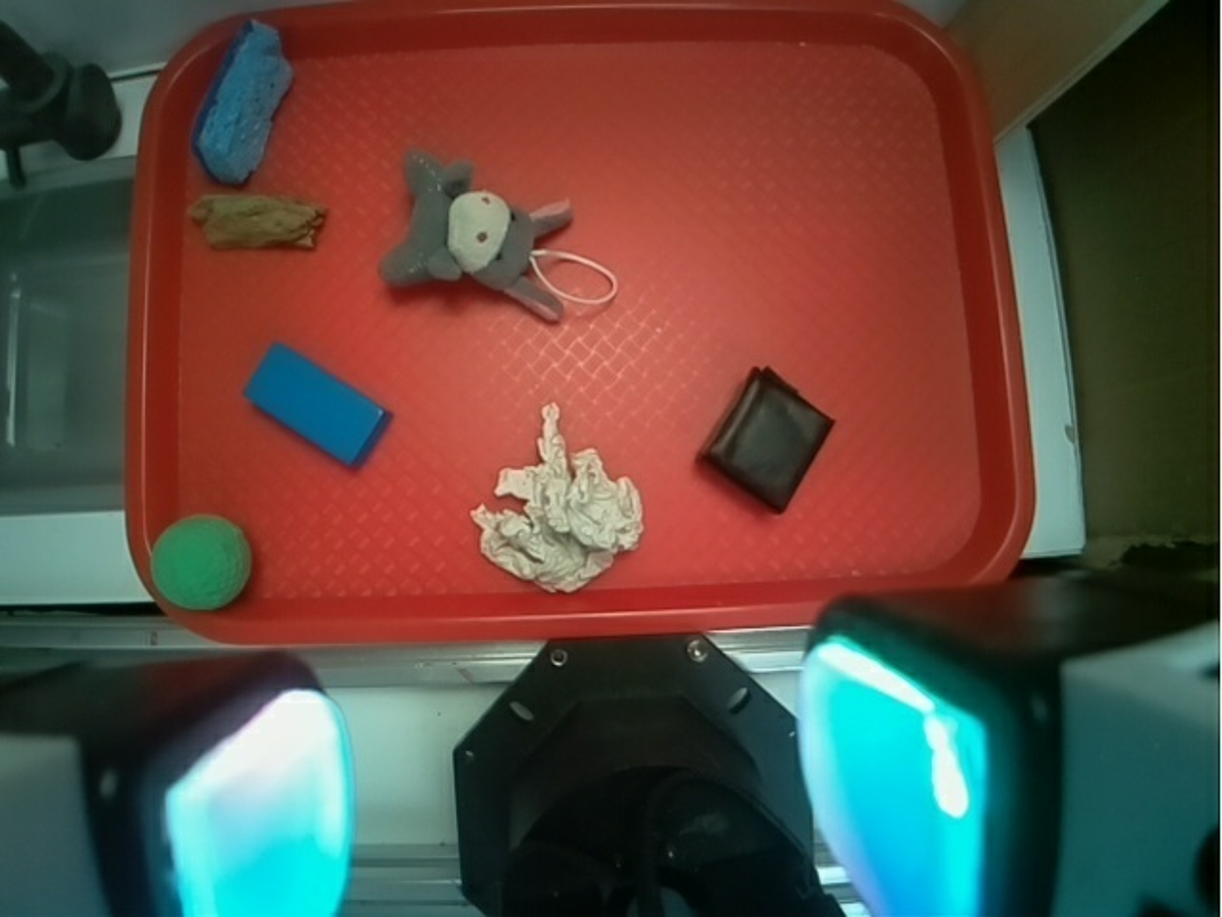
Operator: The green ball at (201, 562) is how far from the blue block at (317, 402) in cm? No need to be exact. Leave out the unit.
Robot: 8
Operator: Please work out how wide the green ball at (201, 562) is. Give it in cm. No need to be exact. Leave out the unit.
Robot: 4
